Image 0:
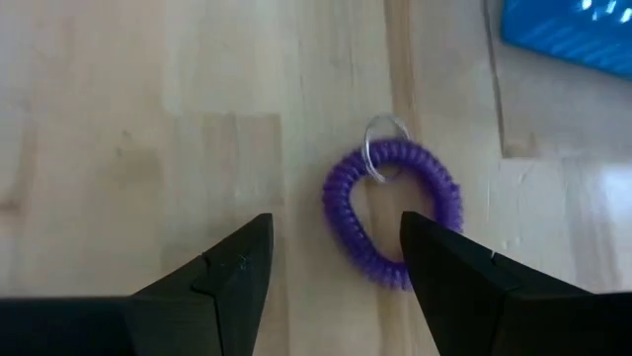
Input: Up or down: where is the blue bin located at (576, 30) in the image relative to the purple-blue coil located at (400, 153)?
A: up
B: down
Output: A
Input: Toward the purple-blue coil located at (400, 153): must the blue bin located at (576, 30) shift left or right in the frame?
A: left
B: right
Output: A
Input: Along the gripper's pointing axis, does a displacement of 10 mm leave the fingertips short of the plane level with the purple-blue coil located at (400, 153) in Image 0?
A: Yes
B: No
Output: A
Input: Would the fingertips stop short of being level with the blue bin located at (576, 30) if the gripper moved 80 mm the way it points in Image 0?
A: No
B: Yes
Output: A
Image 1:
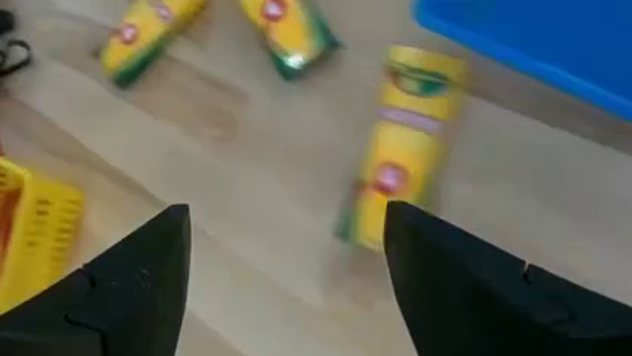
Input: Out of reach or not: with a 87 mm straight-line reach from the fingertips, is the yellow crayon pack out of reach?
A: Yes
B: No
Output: A
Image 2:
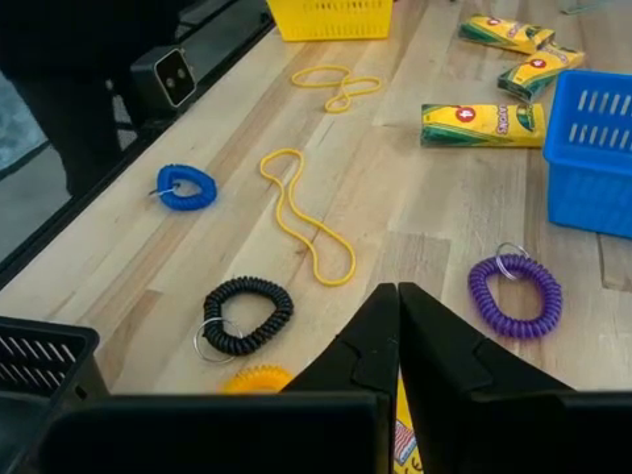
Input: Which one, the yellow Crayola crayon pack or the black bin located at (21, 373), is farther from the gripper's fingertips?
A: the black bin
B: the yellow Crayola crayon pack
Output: B
